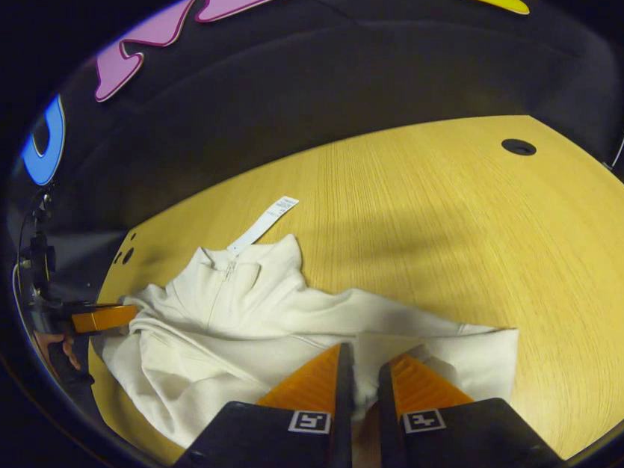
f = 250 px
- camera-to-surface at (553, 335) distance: 9.9 cm
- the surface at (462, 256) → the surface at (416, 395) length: 16.1 cm
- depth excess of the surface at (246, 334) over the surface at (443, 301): 4.2 cm
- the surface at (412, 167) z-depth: 30.7 cm
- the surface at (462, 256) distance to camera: 19.0 cm
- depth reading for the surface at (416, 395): 7.7 cm
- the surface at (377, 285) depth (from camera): 21.0 cm
